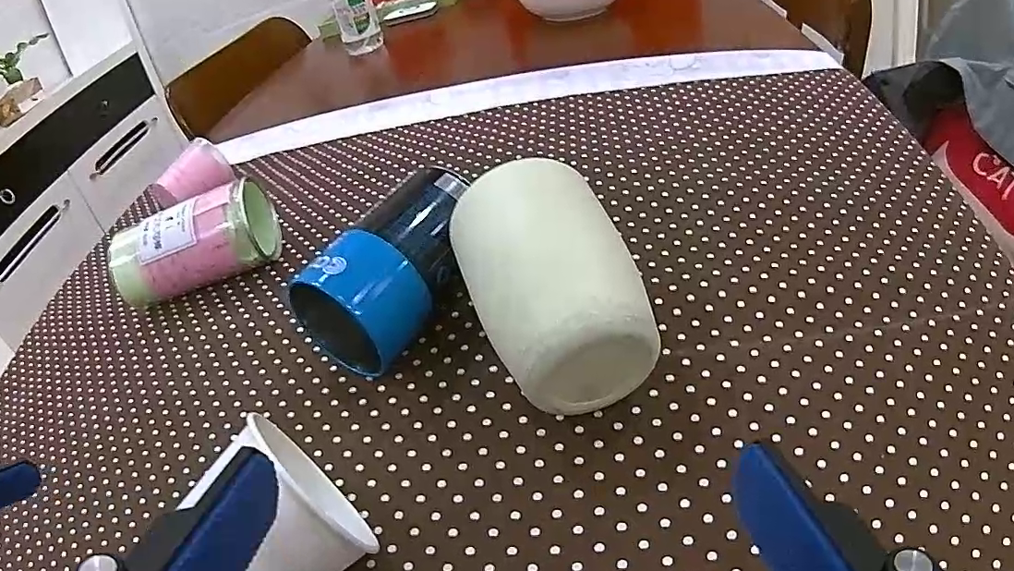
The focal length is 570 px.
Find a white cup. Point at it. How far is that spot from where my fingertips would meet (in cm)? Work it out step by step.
Where the fingertips would meet: pixel (511, 445), depth ≈ 12.9 cm
White cup: pixel (550, 278), depth ≈ 22.6 cm
Forward = object depth - fingertip depth = 22.6 - 12.9 = 9.7 cm
Right of the fingertips ≈ 1.6 cm
Down from the fingertips ≈ -4.0 cm
Distance = √(forward² + right² + down²) = √(9.7² + 1.6² + (-4.0)²) = 10.6 cm
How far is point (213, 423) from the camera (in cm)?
29.4
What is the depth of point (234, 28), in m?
1.318
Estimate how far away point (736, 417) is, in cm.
23.0
